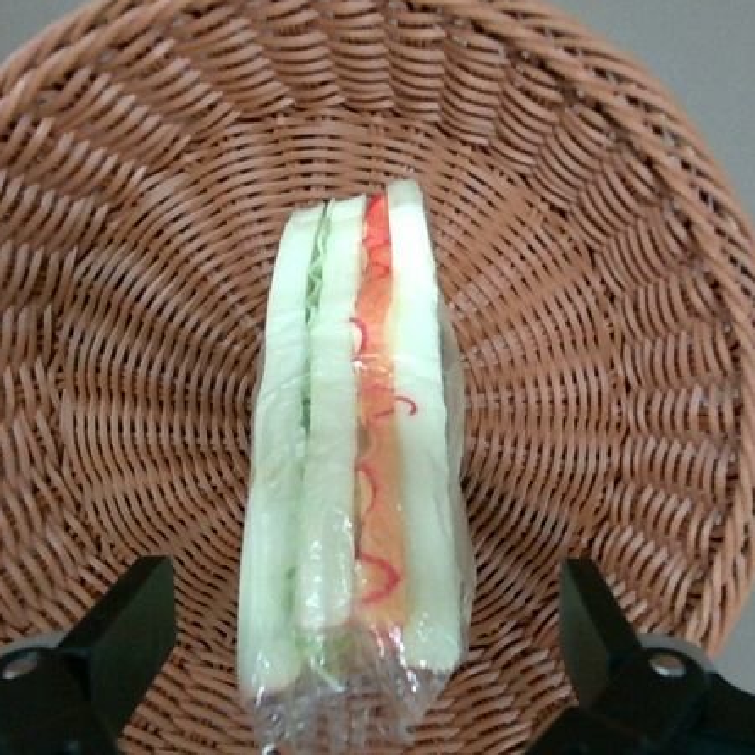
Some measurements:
Seen from the hand camera, aiming at the sandwich at pixel column 356, row 503 calls for a shift up.
